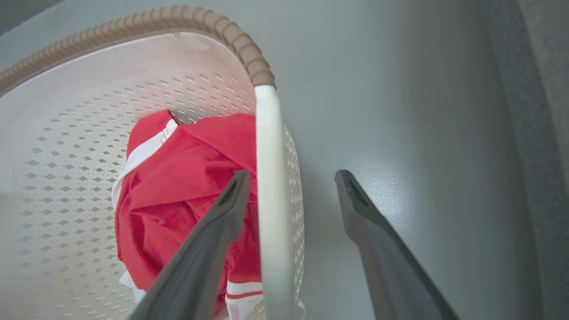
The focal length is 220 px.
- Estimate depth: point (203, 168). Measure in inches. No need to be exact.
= 6
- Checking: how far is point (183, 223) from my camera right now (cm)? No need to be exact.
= 15
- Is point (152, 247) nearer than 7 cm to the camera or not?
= no
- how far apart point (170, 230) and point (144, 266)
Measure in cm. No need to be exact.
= 3
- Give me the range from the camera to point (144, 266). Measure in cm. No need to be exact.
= 15
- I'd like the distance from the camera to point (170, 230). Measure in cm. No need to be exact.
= 15
